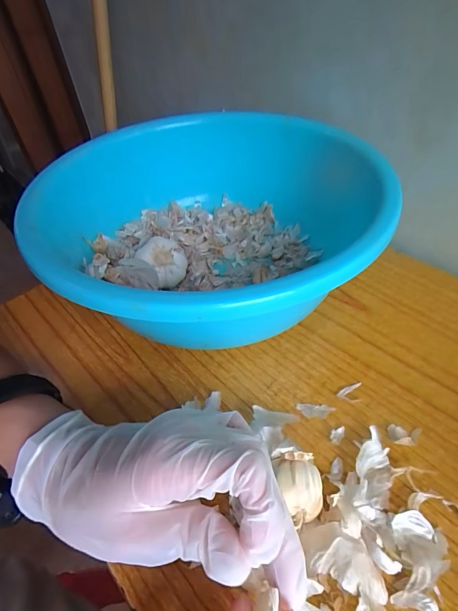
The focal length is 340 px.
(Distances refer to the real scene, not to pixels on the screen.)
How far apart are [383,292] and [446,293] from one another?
2.44 inches

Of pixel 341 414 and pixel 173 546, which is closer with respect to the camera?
pixel 173 546

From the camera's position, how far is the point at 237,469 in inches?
5.87

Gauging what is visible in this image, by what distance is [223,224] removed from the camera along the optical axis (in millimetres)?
427

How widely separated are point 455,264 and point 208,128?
32.0cm

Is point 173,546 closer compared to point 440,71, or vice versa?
point 173,546

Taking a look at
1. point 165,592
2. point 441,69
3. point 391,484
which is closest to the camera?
point 165,592

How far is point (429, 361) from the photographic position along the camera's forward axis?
0.291 metres

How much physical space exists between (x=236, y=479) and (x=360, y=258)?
0.496ft

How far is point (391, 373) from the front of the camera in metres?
0.286

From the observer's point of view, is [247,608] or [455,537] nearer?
[247,608]

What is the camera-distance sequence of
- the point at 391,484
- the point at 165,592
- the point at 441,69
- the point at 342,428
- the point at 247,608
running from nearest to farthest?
the point at 247,608
the point at 165,592
the point at 391,484
the point at 342,428
the point at 441,69

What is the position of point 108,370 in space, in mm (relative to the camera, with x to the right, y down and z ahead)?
(-108, 59, 303)

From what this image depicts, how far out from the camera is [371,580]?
186 millimetres

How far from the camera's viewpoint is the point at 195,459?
0.155 metres

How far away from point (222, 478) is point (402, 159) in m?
0.362

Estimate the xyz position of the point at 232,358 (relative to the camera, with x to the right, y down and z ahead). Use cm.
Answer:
(0.3, 4.8, 30.5)

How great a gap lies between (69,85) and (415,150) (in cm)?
81.5

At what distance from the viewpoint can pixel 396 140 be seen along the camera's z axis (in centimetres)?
35.2

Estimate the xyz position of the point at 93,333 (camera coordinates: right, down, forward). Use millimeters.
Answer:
(-135, 28, 335)

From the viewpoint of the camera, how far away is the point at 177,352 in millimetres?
313

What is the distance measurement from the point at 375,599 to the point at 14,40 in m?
1.712

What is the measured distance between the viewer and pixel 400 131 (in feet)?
1.135
